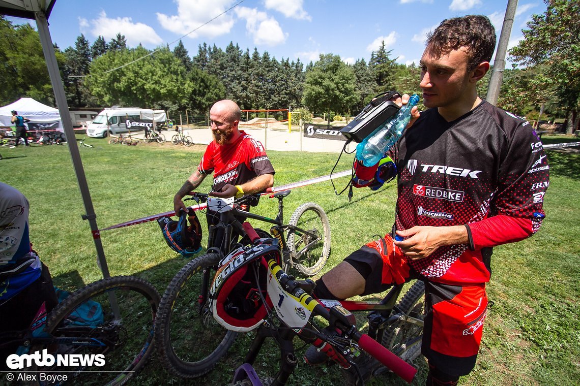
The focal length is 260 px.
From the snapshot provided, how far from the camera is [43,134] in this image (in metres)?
16.9

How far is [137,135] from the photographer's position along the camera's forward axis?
87.6 feet

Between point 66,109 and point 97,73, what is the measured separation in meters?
47.0

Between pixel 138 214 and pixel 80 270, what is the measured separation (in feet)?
8.32

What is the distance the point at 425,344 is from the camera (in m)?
1.65

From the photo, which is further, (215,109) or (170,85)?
(170,85)

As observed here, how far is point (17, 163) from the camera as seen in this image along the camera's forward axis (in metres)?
11.8

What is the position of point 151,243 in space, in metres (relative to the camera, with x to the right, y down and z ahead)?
(-2.57, 0.94, 4.89)

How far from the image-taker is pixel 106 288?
205cm

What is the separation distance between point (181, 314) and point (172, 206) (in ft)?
14.5

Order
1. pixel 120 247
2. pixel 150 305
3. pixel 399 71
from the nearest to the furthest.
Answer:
1. pixel 150 305
2. pixel 120 247
3. pixel 399 71

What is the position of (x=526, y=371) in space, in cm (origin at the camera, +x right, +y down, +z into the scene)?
(230, 174, 258)

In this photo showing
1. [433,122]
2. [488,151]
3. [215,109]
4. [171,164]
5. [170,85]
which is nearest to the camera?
[488,151]

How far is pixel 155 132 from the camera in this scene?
895 inches

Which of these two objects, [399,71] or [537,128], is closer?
[537,128]

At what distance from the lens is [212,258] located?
2.37 m

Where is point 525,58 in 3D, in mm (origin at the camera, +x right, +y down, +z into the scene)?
(10485, -6019, 11773)

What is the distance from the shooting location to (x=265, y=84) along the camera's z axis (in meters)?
61.9

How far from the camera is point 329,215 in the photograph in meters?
6.13

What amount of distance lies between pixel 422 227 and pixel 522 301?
11.3 feet

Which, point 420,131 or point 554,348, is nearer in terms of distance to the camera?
point 420,131

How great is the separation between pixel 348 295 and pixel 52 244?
226 inches

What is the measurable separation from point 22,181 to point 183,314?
10133 mm
